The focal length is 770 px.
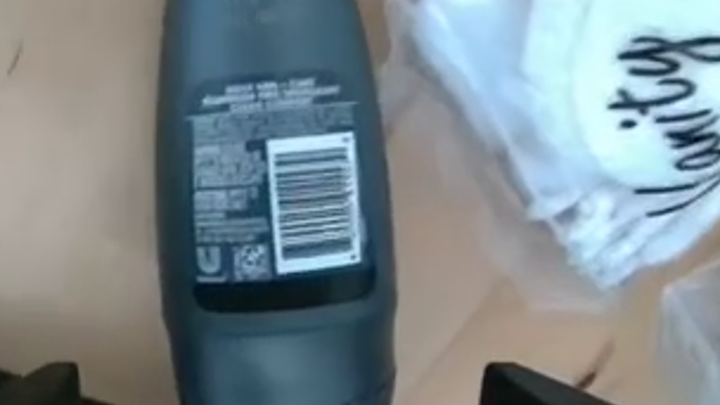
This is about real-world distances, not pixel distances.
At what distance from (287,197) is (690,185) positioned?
82mm

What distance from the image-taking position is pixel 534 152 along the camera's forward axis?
0.159 m

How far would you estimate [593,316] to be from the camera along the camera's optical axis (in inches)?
7.94

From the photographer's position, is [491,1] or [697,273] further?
[697,273]

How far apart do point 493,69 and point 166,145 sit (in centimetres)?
6.1

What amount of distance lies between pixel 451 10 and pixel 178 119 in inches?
2.08

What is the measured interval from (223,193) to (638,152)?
7.8 cm

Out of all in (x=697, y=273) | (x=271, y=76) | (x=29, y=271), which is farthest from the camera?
(x=697, y=273)

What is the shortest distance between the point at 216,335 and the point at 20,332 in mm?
60

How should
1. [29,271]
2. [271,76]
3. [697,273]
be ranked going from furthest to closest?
[697,273], [29,271], [271,76]

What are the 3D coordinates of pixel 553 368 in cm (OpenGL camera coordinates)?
(4.9, -4.4, -20.8)

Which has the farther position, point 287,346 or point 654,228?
point 654,228

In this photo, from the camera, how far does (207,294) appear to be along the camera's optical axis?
0.425 ft

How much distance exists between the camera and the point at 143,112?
5.84 inches

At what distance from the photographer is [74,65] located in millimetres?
140

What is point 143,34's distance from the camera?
5.59 inches

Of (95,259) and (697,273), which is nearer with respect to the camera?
(95,259)

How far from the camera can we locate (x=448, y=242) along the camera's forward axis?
179mm

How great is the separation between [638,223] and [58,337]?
5.02 inches

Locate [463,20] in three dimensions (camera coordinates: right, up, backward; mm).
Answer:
(17, 32, -145)

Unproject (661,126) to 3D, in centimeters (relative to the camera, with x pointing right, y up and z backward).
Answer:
(5.3, 1.3, -15.2)

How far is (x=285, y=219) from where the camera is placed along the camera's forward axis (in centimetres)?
12.8

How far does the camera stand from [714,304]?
7.96 inches
